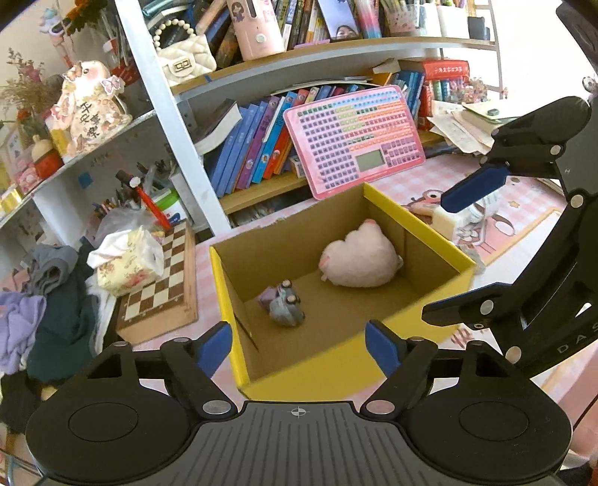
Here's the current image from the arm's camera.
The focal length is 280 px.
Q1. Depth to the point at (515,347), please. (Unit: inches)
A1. 3.0 in

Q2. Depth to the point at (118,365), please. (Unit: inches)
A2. 2.9 in

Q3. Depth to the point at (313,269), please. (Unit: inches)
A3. 17.4 in

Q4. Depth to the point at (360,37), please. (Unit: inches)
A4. 19.1 in

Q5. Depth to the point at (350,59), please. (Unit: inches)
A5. 26.3 in

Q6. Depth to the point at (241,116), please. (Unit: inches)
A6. 22.3 in

